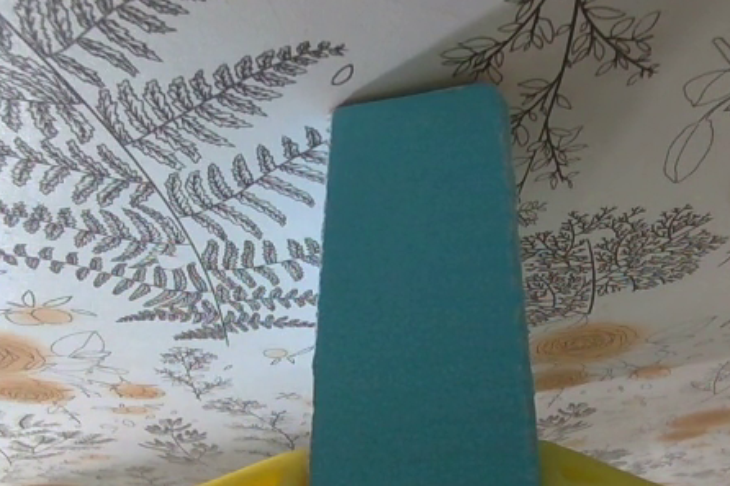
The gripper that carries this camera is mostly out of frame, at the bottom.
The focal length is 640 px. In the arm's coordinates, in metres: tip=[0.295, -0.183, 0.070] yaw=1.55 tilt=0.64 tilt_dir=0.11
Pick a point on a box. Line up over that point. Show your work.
Box: pixel (418, 342)
Where the gripper would land: (387, 158)
Offset right in the picture ≈ 0.002 m
Offset up in the picture ≈ 0.018 m (measured in the arm's xy plane; from this camera angle, the point appears below the landing spot)
Picture right, in the arm's axes = (cos(yaw), sin(yaw)) = (cos(1.55), sin(1.55)) = (0.021, 1.000)
Picture up, in the arm's axes = (-sin(yaw), cos(yaw)) = (-1.000, 0.021)
Move = offset right × picture right + offset up × picture up = 0.002 × (0.021, 1.000) + 0.018 × (-1.000, 0.021) = (-0.018, 0.002) m
New position = tip + move = (0.295, -0.183) + (-0.018, 0.002) = (0.277, -0.181) m
Length of the move = √((-0.018)² + 0.002²) = 0.018 m
Lined up before the move (within 0.02 m)? 0.018 < 0.02, so yes
